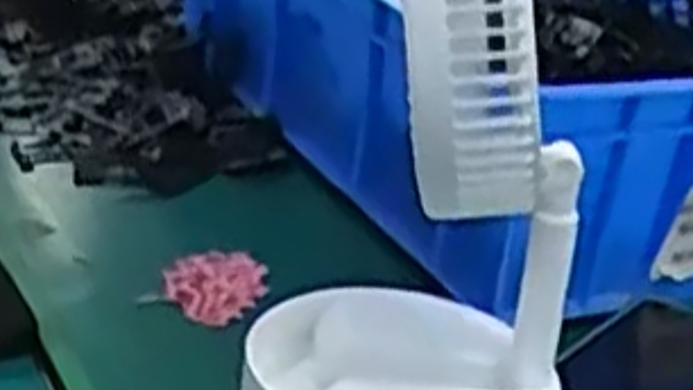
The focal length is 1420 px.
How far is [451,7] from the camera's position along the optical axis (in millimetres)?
557

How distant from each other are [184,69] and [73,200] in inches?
6.93

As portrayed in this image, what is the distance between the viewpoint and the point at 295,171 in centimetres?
94.6

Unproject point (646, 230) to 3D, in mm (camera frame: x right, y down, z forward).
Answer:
(165, 19, 804)

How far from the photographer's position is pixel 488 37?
1.907ft

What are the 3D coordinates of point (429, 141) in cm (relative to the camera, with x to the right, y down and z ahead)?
(3.3, -2.2, 57.9)

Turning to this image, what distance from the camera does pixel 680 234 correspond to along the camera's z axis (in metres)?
0.831

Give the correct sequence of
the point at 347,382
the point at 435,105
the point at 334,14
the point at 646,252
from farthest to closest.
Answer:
the point at 334,14 → the point at 646,252 → the point at 347,382 → the point at 435,105

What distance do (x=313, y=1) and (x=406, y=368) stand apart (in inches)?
11.31

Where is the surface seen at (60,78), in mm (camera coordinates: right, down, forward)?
(-205, -84, 1005)

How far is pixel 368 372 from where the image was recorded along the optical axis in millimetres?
727

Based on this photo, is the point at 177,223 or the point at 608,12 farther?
the point at 608,12

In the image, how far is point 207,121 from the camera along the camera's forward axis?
100.2cm

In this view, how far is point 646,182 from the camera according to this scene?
0.787 meters

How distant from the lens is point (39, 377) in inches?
29.04

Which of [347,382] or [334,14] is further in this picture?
[334,14]

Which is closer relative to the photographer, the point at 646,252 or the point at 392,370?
the point at 392,370

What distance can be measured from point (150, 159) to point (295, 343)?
0.222 metres

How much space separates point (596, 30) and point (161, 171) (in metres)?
0.320

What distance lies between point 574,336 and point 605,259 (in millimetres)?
47

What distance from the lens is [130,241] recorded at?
2.906 feet

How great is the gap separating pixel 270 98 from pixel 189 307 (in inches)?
9.32

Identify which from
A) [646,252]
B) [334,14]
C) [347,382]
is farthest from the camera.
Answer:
[334,14]
